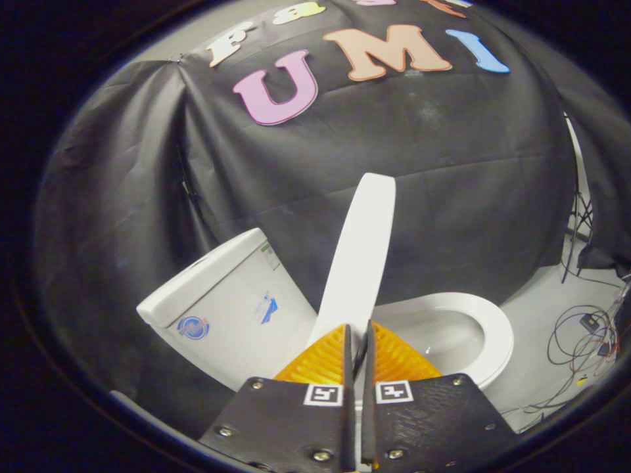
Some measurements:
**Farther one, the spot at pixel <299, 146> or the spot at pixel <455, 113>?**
The spot at pixel <299, 146> is further away.

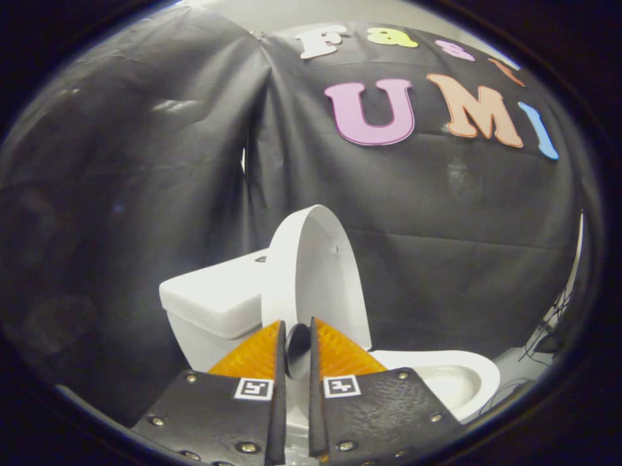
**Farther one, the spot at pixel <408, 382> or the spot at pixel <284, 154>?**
The spot at pixel <284, 154> is further away.

